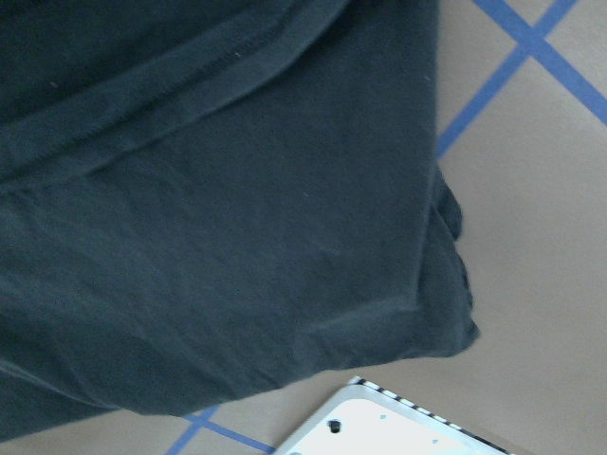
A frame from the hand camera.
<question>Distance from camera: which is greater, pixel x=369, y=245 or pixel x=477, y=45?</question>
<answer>pixel x=369, y=245</answer>
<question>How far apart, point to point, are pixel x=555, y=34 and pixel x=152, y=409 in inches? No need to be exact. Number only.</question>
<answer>16</answer>
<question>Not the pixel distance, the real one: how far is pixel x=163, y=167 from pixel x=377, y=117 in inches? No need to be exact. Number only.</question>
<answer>5</answer>
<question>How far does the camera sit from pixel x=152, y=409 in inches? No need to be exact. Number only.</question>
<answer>15</answer>
